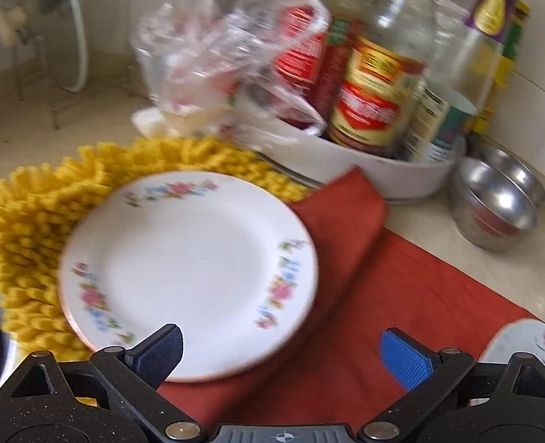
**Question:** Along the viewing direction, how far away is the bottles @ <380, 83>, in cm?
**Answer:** 25.3 centimetres from the camera.

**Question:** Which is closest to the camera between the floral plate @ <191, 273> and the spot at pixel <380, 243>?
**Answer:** The floral plate @ <191, 273>, I think.

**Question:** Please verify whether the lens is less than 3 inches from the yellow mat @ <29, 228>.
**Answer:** no

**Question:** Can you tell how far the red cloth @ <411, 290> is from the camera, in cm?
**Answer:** About 26.7 centimetres from the camera.

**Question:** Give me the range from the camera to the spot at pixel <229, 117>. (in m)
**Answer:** 0.294 metres or so.

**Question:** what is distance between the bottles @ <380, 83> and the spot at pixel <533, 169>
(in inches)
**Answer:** roughly 15.5 inches

